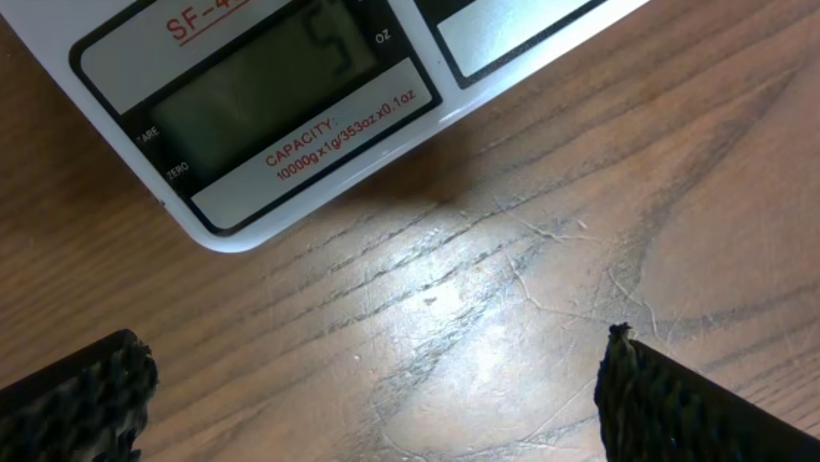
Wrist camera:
If I pad the canvas so the scale located at (x=267, y=55) ends up centred, which side needs no padding, right or left?
Answer:
right
If the photo were flipped vertically, which side would the scale located at (x=267, y=55) be on, left or right?
Answer:
left
Say the display located at (x=248, y=101) is blown rightward. Does it drift toward the middle or the edge of the image?
Answer:
the middle
